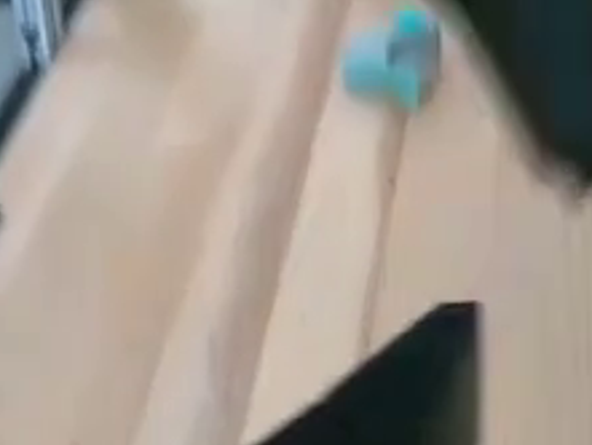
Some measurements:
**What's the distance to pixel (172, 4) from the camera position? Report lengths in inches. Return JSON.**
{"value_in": 22.7}

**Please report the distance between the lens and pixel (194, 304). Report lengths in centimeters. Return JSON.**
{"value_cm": 42.1}

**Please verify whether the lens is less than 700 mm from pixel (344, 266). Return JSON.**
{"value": true}

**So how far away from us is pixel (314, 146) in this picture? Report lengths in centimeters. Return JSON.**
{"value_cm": 45.8}

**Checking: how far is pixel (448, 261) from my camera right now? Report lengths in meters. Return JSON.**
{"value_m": 0.385}

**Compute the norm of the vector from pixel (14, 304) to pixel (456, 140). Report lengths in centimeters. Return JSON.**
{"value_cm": 22.6}

